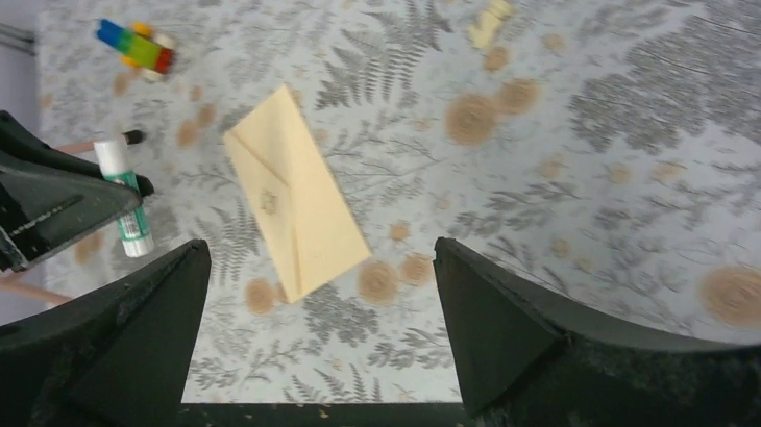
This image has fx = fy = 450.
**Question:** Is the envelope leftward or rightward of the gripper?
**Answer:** Left.

